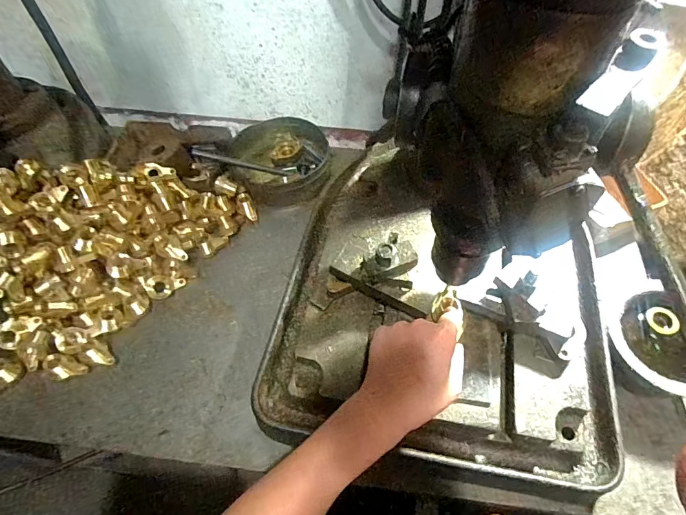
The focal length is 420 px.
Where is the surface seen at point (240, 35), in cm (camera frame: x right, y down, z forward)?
(-28.1, -61.0, 116.8)

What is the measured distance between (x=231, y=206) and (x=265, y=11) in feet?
2.439

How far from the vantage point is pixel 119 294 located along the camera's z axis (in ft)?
1.812

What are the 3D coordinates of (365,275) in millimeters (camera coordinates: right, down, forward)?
(25, 19, 440)

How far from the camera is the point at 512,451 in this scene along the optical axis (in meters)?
0.415

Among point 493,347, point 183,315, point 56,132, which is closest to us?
point 493,347

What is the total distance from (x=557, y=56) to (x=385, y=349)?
248 mm

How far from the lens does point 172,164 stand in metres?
0.641

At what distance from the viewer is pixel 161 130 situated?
2.292 feet

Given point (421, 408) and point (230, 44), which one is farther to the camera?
point (230, 44)

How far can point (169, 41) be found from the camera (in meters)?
1.232

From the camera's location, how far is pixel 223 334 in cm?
53.6

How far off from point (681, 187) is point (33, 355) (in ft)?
3.686

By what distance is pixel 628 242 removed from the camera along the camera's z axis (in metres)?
0.593

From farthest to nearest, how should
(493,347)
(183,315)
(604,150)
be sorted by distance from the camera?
(183,315)
(493,347)
(604,150)

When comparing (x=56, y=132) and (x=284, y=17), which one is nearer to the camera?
(x=56, y=132)

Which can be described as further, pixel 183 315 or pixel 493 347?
pixel 183 315

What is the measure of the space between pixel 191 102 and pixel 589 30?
1.415 m

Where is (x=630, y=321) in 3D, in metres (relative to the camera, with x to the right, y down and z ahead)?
(0.331, 0.074, 0.465)

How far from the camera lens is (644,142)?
268 millimetres

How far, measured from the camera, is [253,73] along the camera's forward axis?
125.7 cm

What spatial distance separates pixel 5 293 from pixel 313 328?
36.2 cm

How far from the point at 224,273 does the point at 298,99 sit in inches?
34.48
